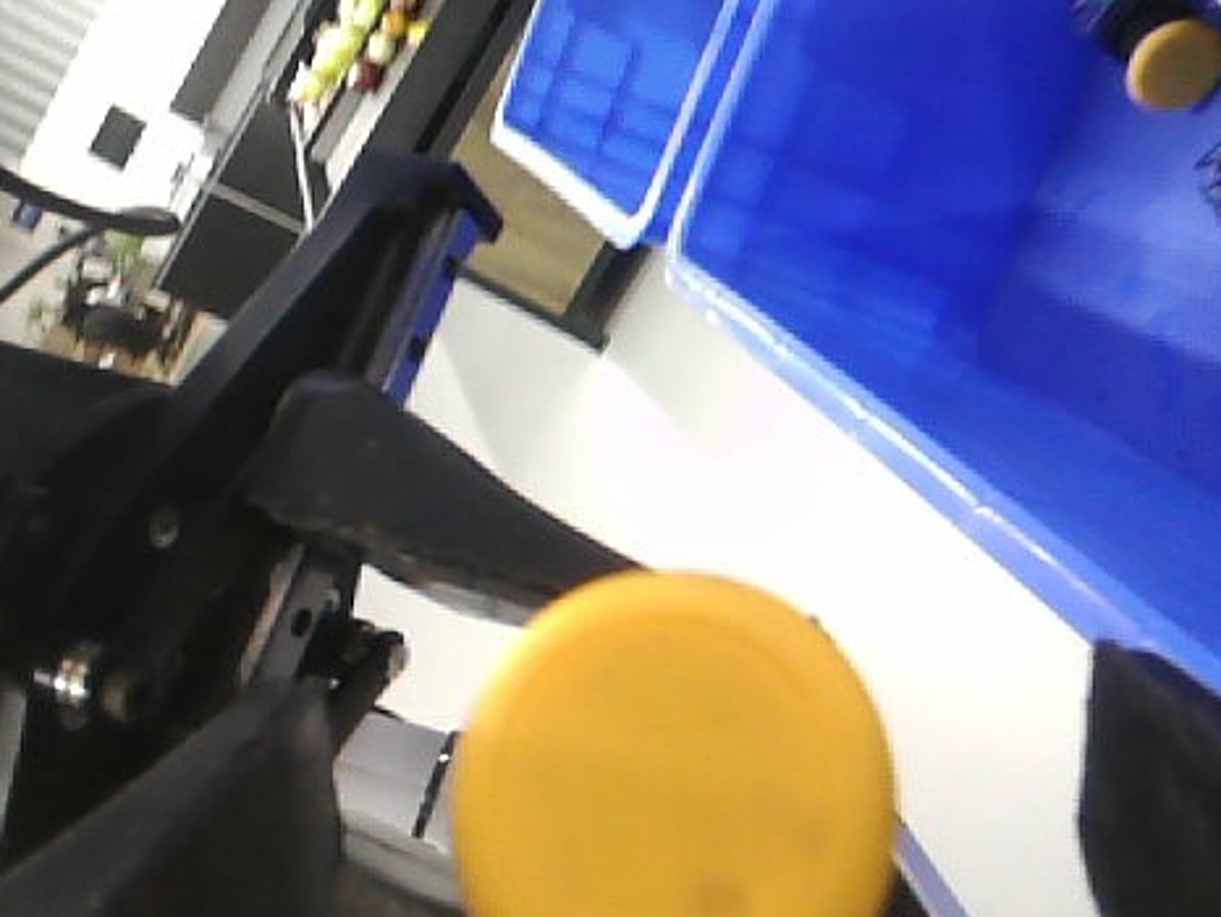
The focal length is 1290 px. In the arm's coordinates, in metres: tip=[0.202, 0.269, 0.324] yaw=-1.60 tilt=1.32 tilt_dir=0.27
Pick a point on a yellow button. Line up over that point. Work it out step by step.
Yellow button: pixel (674, 784)
Spot straight below the gripper: (714, 761)
Error right in the image ≈ 0.004 m
Error up in the image ≈ -0.007 m
Image right, in the arm's axes = (cos(yaw), sin(yaw)) = (cos(-1.60), sin(-1.60)) = (-0.029, -1.000)
Image up, in the arm's axes = (-sin(yaw), cos(yaw)) = (1.000, -0.029)
Move = error right · image right + error up · image up = 0.004 · (-0.029, -1.000) + (-0.007) · (1.000, -0.029) = (-0.007, -0.004) m
Target = tip + move = (0.202, 0.269) + (-0.007, -0.004) = (0.195, 0.265) m
Length of the move = √((-0.007)² + (-0.004)²) = 0.008 m
Lined up to begin with (within 0.02 m)? 0.008 < 0.02, so yes
